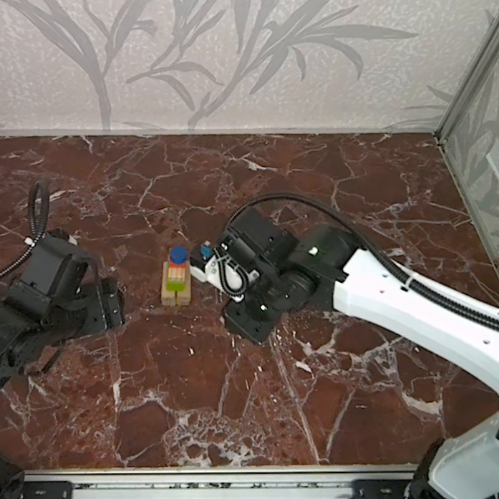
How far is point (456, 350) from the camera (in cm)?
47.9
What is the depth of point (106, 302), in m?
0.705
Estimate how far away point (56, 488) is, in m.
0.774
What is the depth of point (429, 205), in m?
1.115
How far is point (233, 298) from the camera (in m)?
0.699
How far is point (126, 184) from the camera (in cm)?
115.1
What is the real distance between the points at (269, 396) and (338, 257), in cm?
41.4
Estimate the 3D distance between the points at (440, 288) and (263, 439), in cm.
45.3
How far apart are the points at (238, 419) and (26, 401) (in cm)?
34.4
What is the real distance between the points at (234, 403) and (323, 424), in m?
0.143
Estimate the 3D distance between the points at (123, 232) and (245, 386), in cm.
38.4
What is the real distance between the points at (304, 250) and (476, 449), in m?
0.274
